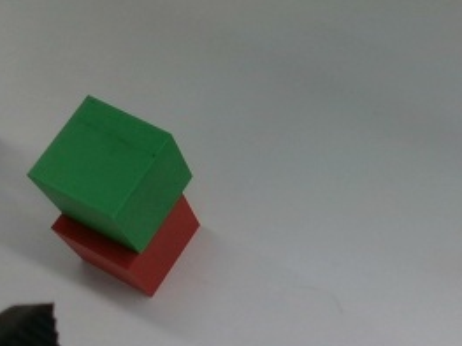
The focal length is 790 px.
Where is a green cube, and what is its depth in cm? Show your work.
Position in the image: (111, 174)
Edge pixels: (58, 134), (169, 208)
Apparent size = sqrt((169 - 58)**2 + (208 - 134)**2) = 133 px
True size ~ 6.8 cm
Distance = focal length * true size / apparent size = 790 * 6.8 / 133 = 40.4 cm
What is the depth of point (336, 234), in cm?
46.7
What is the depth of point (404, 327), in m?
0.440
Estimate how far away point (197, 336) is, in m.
0.442
